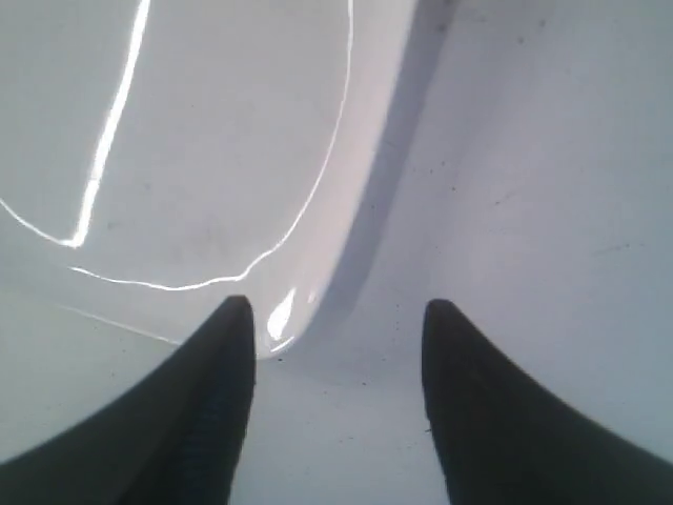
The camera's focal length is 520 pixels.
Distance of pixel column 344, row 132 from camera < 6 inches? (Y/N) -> N.
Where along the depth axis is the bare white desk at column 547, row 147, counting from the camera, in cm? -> The bare white desk at column 547, row 147 sits about 23.9 centimeters away.
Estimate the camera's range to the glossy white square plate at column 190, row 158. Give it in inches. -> Close to 10.2 inches.
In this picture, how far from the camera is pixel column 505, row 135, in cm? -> It's roughly 24.0 centimeters from the lens.
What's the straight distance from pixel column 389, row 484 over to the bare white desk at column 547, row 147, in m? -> Approximately 0.184 meters.
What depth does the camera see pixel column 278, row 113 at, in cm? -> Looks like 25.1 centimeters.
